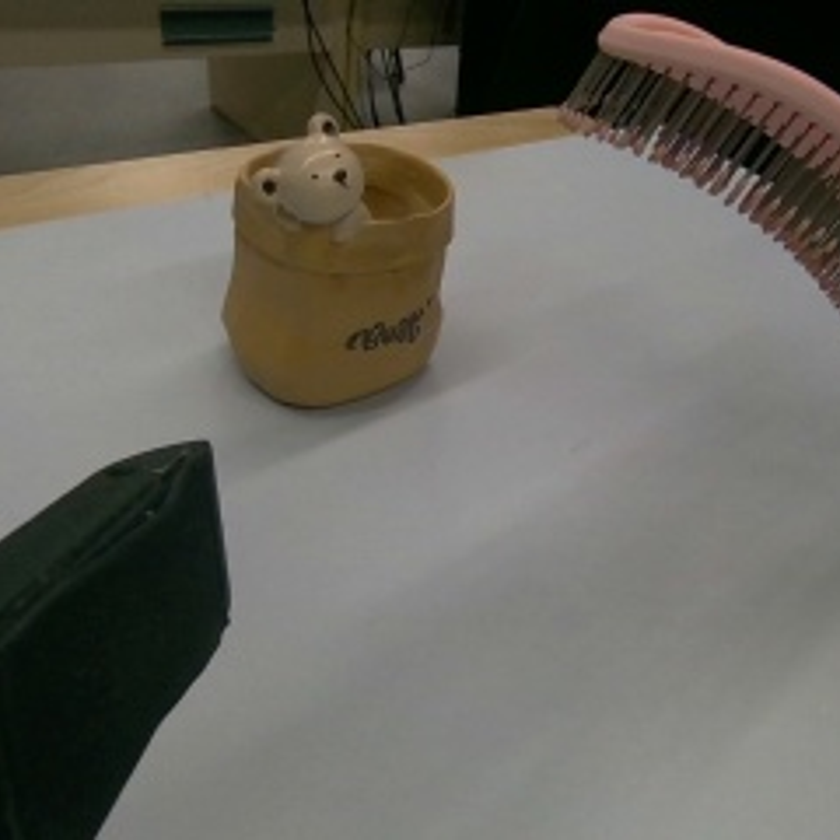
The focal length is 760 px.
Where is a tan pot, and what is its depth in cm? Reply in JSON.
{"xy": [341, 292], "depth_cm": 26.0}
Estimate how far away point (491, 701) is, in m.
0.216
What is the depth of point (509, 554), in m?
0.258
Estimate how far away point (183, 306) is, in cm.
32.8
